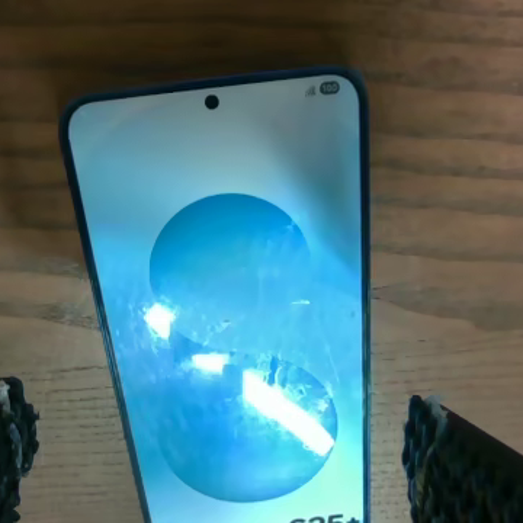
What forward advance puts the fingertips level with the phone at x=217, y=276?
Around 4.1 centimetres to go.
